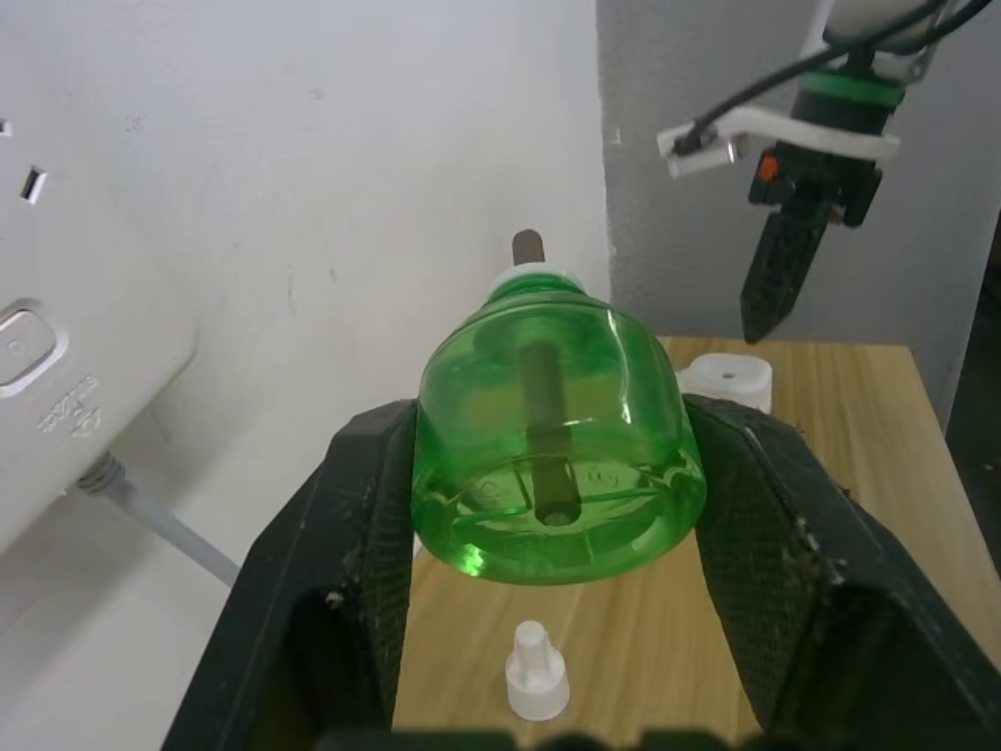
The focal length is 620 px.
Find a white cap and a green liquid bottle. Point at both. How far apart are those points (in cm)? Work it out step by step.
White cap: pixel (537, 668), depth: about 25.8 cm
Green liquid bottle: pixel (557, 470), depth: about 7.9 cm
Gap in the image plane: about 11.1 cm
Depth gap = 25.8 - 7.9 = 17.9 cm
Straight-line distance = sqrt(gap in the image plane^2 + depth gap^2) = sqrt(11.1^2 + 17.9^2) = 21.1 cm
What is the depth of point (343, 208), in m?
0.276
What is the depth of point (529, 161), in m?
0.457
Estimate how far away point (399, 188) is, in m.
0.313
